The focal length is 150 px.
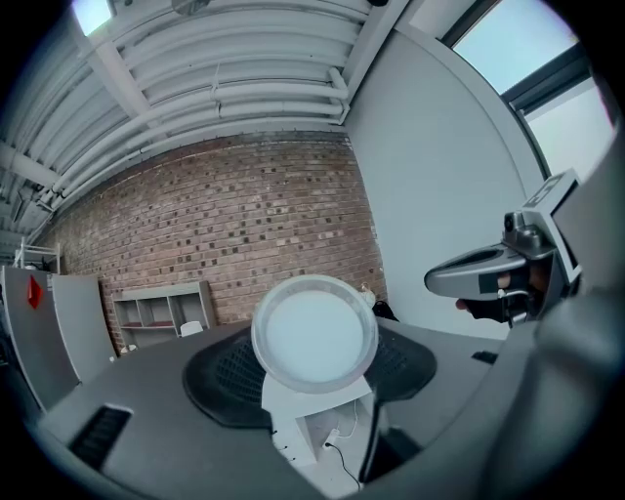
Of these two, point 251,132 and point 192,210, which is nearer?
point 192,210

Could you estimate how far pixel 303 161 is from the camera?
114.5 cm

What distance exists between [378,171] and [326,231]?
66.7 cm

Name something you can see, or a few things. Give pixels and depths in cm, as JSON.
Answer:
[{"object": "white round cup", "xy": [314, 333], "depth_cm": 6.7}]

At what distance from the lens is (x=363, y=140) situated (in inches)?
44.54

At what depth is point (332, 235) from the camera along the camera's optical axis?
1128 mm

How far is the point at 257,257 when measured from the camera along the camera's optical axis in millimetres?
989

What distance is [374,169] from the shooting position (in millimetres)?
1111

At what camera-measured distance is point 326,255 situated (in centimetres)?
110.1

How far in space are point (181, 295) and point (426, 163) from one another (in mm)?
1825

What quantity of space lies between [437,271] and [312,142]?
146.5cm

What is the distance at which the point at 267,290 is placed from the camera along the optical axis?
0.979 metres

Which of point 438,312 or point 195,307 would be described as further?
point 195,307

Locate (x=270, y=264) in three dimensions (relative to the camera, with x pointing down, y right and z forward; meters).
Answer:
(0.117, -0.286, 1.005)

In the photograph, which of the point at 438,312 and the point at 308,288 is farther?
the point at 438,312

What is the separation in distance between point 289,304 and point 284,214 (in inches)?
41.14

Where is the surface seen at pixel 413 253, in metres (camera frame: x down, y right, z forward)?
(0.042, 0.710, 0.914)

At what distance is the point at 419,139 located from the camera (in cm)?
67.8
